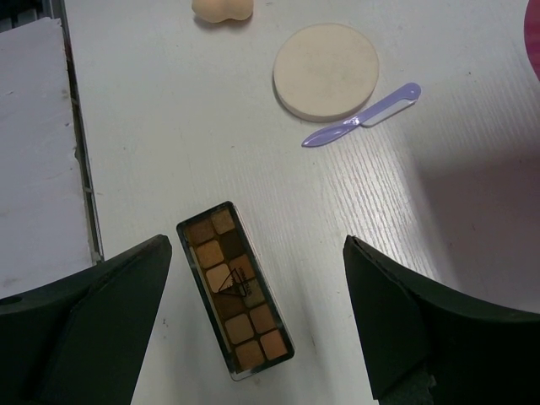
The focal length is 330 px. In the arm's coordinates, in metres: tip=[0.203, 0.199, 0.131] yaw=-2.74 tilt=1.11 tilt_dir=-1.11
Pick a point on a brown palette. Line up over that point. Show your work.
Brown palette: pixel (234, 287)
Where the gripper would land: (280, 260)
Gap right in the picture: about -0.035 m
Gap up in the picture: about -0.022 m
Picture right, in the arm's axes = (cos(yaw), sin(yaw)) = (cos(-2.74), sin(-2.74)) = (-0.920, -0.391)
Picture up, in the arm's axes = (-sin(yaw), cos(yaw)) = (0.391, -0.920)
Move = gap right * picture right + gap up * picture up = -0.035 * (-0.920, -0.391) + (-0.022) * (0.391, -0.920) = (0.024, 0.034) m
New position = tip + move = (0.203, 0.199) + (0.024, 0.034) = (0.227, 0.233) m
Length of the move = sqrt(0.024^2 + 0.034^2) = 0.042 m
Lined up already (within 0.02 m)? 0.042 >= 0.02, so no
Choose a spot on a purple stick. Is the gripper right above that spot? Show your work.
Purple stick: pixel (364, 118)
Where the gripper would land: (280, 260)
Gap right in the picture: about 0.070 m
Gap up in the picture: about 0.115 m
Picture right, in the arm's axes = (cos(yaw), sin(yaw)) = (cos(-2.74), sin(-2.74)) = (-0.920, -0.391)
Picture up, in the arm's axes = (-sin(yaw), cos(yaw)) = (0.391, -0.920)
Move = gap right * picture right + gap up * picture up = 0.070 * (-0.920, -0.391) + 0.115 * (0.391, -0.920) = (-0.019, -0.133) m
New position = tip + move = (0.203, 0.199) + (-0.019, -0.133) = (0.184, 0.066) m
Length of the move = sqrt((-0.019)^2 + (-0.133)^2) = 0.134 m
Lined up (within 0.02 m)? 0.134 >= 0.02, so no
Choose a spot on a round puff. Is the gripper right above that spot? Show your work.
Round puff: pixel (326, 71)
Where the gripper would land: (280, 260)
Gap right in the picture: about 0.041 m
Gap up in the picture: about 0.155 m
Picture right, in the arm's axes = (cos(yaw), sin(yaw)) = (cos(-2.74), sin(-2.74)) = (-0.920, -0.391)
Picture up, in the arm's axes = (-sin(yaw), cos(yaw)) = (0.391, -0.920)
Move = gap right * picture right + gap up * picture up = 0.041 * (-0.920, -0.391) + 0.155 * (0.391, -0.920) = (0.023, -0.159) m
New position = tip + move = (0.203, 0.199) + (0.023, -0.159) = (0.226, 0.040) m
Length of the move = sqrt(0.023^2 + (-0.159)^2) = 0.161 m
Lined up (within 0.02 m)? 0.161 >= 0.02, so no
